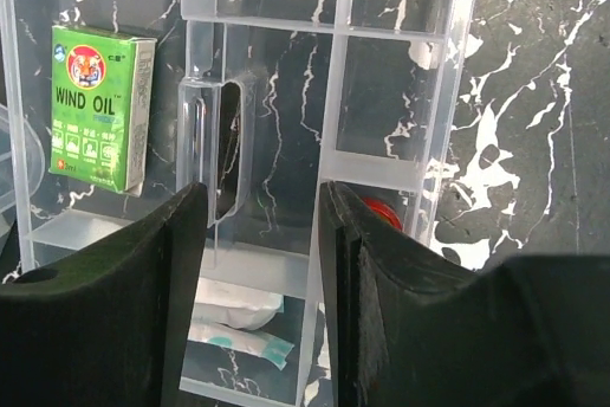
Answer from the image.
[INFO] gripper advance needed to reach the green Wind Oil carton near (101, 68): 4.3 cm
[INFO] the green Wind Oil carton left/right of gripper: Left
